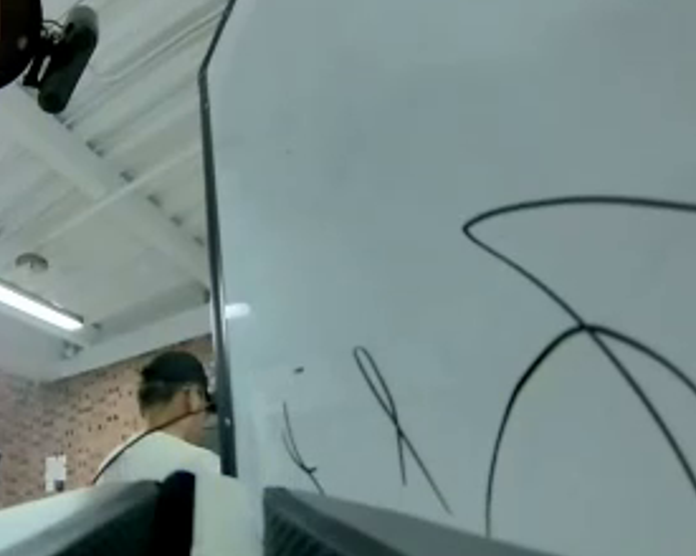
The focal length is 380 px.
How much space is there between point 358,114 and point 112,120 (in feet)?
6.673

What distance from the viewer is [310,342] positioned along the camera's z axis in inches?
7.45

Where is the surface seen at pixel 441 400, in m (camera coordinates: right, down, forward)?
(0.031, 0.038, 0.123)

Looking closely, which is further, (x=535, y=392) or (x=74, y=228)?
(x=74, y=228)

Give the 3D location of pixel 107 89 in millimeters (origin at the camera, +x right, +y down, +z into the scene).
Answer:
(-1109, -966, 1511)

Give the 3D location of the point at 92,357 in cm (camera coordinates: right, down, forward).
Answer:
(-239.0, 78.0, 302.6)

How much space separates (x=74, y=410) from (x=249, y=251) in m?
3.592

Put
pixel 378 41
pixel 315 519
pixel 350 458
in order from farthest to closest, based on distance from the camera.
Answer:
pixel 378 41
pixel 350 458
pixel 315 519

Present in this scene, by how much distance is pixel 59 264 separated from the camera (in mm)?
2318

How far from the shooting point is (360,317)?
0.164 meters

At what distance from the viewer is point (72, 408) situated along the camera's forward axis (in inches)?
107.69

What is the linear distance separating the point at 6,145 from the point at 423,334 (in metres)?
2.380

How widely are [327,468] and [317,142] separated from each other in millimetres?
174

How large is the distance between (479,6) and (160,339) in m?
3.362

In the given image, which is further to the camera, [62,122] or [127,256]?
[127,256]

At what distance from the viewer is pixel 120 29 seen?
1.308 m

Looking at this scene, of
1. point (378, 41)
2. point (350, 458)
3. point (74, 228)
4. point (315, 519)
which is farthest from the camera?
point (74, 228)

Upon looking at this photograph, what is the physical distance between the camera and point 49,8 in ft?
3.567

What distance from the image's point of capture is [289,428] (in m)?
0.185

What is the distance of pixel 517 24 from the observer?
0.393ft

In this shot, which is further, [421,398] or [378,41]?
[378,41]

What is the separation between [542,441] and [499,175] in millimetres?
75

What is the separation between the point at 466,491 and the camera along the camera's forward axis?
0.105 metres
